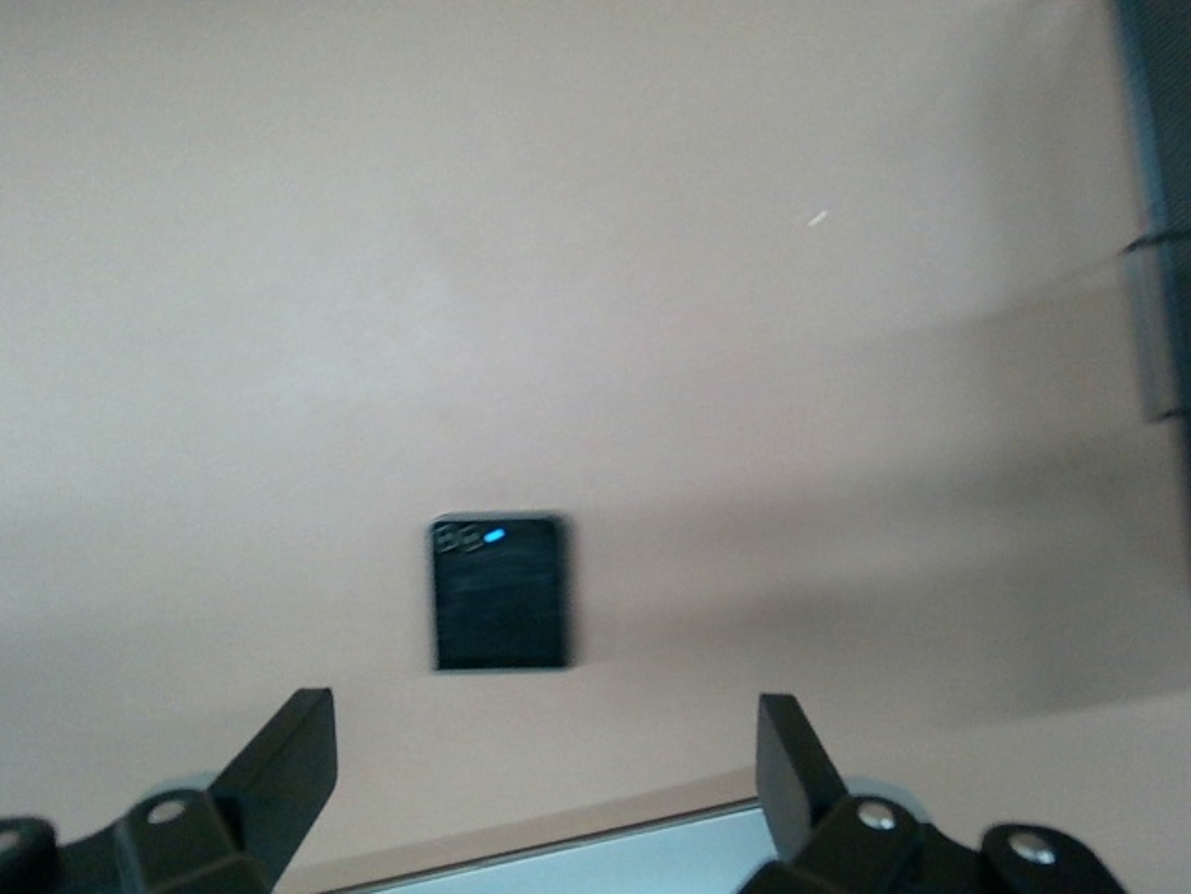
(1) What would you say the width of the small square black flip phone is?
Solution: Around 2.9 inches, I'd say.
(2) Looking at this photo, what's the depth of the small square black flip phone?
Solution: Depth: 15.1 inches.
